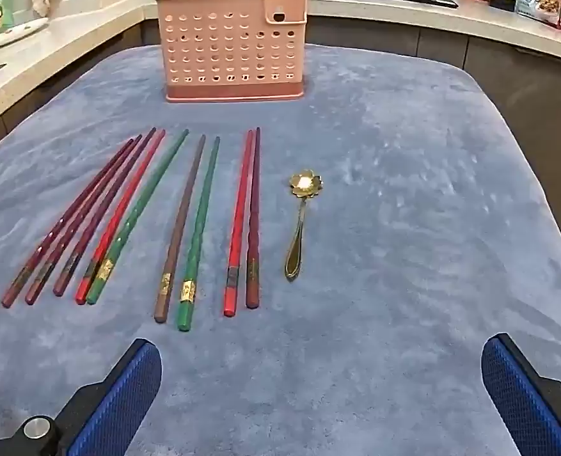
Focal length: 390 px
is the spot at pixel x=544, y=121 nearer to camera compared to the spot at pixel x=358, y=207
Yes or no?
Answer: No.
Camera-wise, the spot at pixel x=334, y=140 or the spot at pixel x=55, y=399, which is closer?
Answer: The spot at pixel x=55, y=399.
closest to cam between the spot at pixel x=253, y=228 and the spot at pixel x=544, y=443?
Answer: The spot at pixel x=544, y=443.
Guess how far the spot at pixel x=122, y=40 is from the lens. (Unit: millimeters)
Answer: Approx. 810 millimetres.
